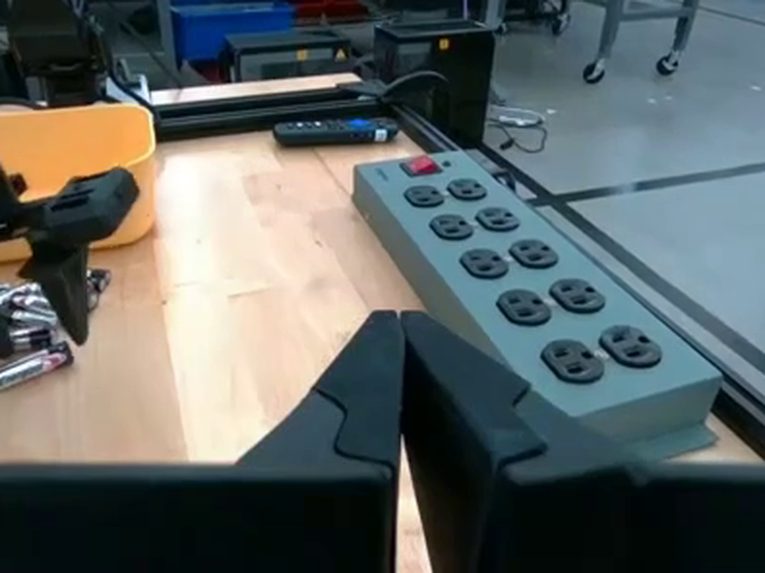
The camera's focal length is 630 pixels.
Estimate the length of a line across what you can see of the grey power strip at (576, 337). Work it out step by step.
Actual size ≈ 32.6 cm
Edges: (363, 165), (708, 444)
Size in pixels = √((708 - 363)² + (444 - 165)²) = 444 px
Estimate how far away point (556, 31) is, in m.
4.180
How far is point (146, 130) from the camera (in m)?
0.565
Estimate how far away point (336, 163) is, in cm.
65.5
